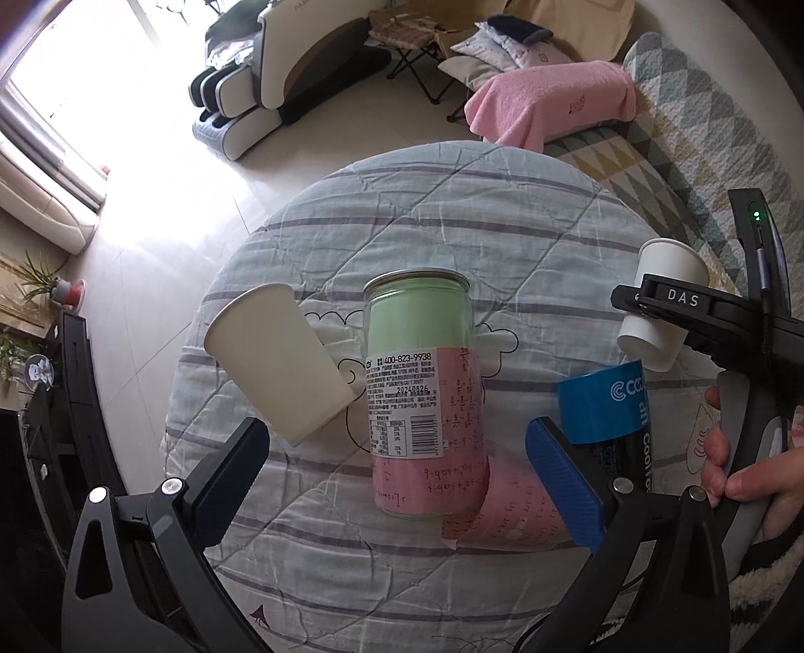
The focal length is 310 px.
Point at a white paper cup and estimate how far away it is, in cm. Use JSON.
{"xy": [261, 338], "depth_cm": 16.3}
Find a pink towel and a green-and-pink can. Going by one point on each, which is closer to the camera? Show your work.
Pink towel: at (526, 107), depth: about 50.2 cm
Green-and-pink can: at (422, 368), depth: about 14.8 cm
Depths: 14.8 < 50.2
Answer: green-and-pink can
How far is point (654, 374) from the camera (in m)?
0.191
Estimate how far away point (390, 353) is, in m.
0.156
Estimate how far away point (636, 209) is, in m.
0.596
